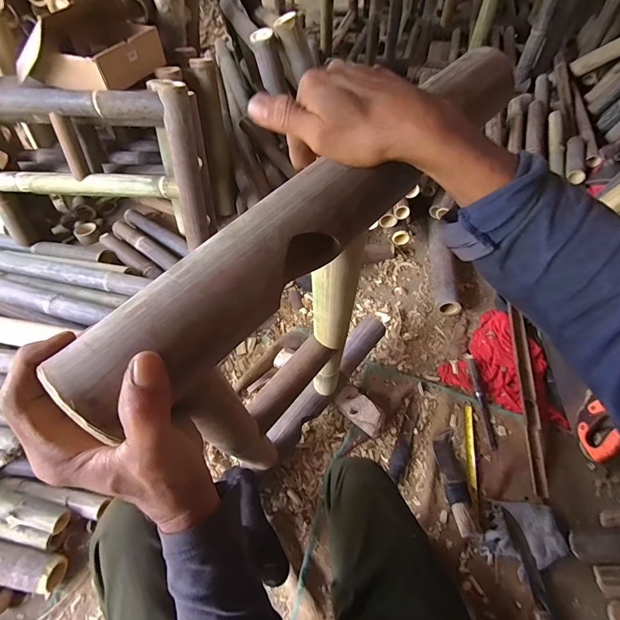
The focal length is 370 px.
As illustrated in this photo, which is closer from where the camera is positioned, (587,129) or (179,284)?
(179,284)

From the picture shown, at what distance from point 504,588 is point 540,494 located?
0.206m

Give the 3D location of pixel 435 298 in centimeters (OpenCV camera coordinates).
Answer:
(39.4, -3.6, 115.8)

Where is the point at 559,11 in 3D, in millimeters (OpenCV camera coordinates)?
(1114, -1332, 1648)

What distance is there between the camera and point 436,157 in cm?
26.4

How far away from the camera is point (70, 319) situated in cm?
104.8

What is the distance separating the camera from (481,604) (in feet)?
2.390

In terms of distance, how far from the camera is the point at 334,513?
1.972ft

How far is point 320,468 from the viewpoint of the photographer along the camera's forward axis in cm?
88.5

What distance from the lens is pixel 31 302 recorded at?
1.073 m

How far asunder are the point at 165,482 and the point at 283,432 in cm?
66.5

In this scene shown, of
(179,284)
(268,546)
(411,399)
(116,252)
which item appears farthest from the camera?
(116,252)

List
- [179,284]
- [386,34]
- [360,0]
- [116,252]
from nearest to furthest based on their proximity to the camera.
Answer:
[179,284] < [116,252] < [386,34] < [360,0]

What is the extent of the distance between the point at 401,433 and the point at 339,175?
789mm

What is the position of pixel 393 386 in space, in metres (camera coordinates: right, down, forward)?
(0.227, 0.209, 1.003)

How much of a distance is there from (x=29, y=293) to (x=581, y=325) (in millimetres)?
1301

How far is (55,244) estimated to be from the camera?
1.274 m

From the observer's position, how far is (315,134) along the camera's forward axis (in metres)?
0.279

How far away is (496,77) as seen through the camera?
379 mm

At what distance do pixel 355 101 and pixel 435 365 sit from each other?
89.1 centimetres

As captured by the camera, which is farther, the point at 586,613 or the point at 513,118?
the point at 513,118

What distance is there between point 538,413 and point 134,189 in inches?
49.25

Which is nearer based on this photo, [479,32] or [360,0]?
[479,32]
